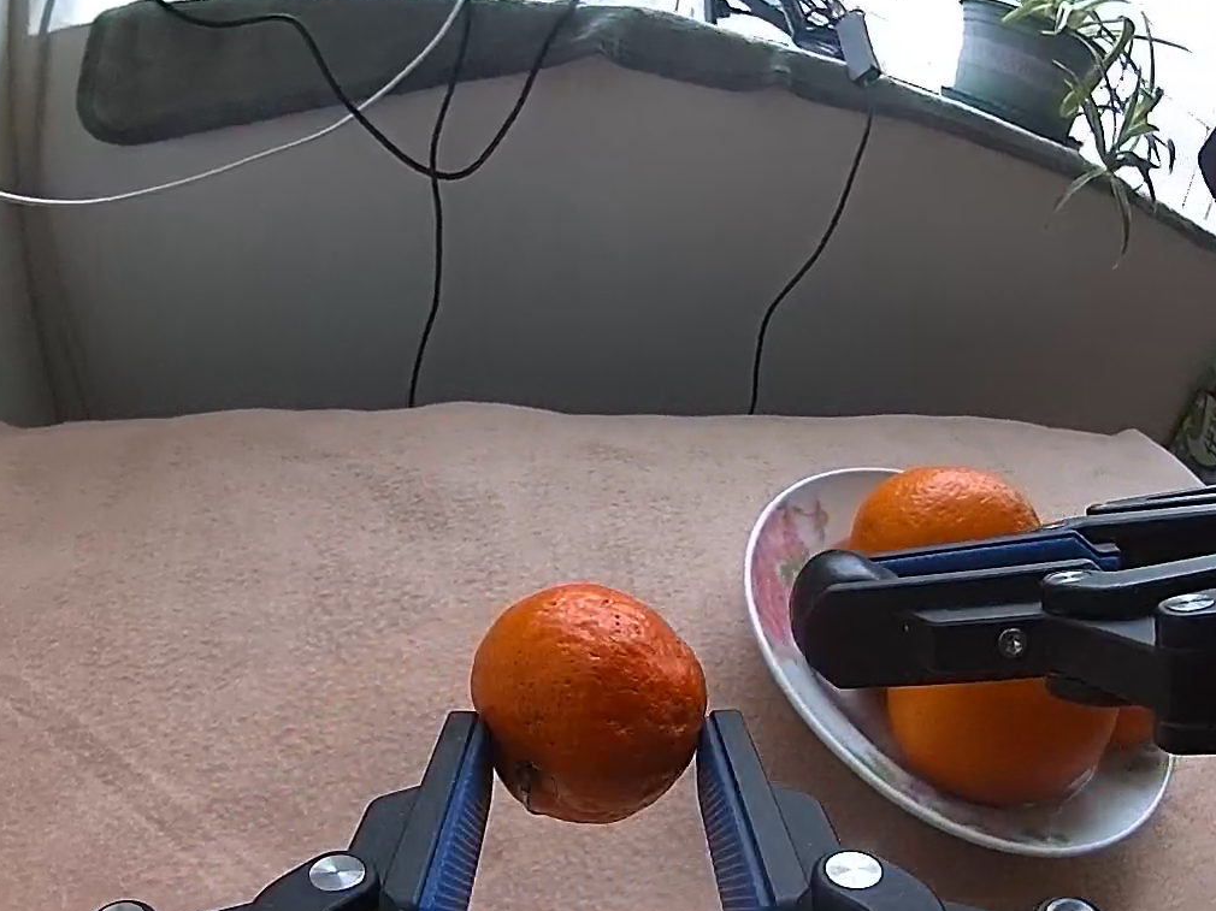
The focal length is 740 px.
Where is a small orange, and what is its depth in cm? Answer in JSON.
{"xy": [585, 688], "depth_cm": 10.6}
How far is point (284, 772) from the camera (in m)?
0.184
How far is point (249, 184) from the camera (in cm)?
35.5
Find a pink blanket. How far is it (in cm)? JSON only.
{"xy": [90, 667], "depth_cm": 19.3}
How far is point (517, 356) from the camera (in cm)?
46.2
